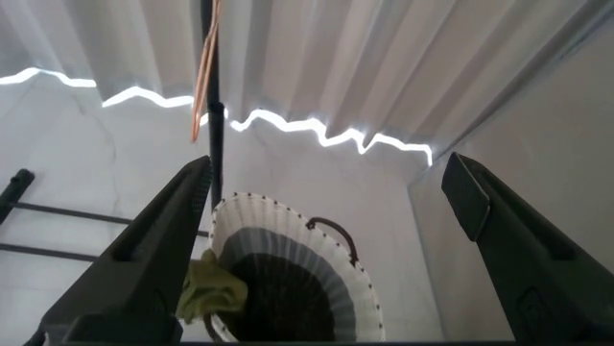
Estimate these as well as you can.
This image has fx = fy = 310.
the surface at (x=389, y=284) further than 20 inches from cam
yes
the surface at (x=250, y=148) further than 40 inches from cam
yes
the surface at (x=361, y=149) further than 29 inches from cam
yes
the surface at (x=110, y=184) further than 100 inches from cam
no
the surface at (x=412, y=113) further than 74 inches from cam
no
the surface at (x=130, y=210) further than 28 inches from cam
yes
